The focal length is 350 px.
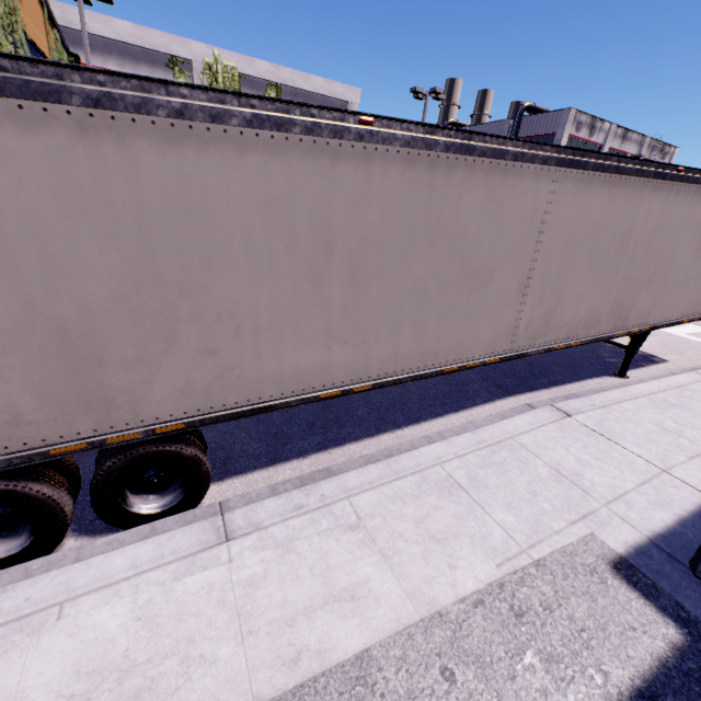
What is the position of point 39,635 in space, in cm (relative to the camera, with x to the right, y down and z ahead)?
(-206, 190, 233)

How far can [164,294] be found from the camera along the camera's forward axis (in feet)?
9.56

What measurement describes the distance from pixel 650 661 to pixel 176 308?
14.7 feet

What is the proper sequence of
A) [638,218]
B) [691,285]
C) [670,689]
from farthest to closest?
[691,285] → [638,218] → [670,689]

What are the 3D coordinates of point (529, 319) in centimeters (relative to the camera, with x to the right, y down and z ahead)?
(265, -46, 520)

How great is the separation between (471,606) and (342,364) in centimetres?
246

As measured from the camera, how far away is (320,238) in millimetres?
3314

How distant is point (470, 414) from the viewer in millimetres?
5781

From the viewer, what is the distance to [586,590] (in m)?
2.93

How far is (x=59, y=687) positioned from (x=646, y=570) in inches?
180

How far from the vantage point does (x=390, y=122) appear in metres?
3.22

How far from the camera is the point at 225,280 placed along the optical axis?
308cm

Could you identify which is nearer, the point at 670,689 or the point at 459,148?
the point at 670,689

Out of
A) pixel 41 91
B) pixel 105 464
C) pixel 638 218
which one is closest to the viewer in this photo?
pixel 41 91

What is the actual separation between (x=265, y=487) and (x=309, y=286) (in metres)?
2.44

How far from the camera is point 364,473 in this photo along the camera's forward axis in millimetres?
4109

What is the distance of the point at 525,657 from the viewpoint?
7.98 feet

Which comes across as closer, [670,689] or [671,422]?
[670,689]

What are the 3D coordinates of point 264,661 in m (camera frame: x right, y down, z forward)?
(-0.57, 2.07, 2.34)

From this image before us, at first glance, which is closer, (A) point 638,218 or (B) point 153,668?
(B) point 153,668

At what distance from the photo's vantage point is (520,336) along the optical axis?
5.27m

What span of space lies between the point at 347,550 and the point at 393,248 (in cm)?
297

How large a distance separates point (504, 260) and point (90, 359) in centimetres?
458
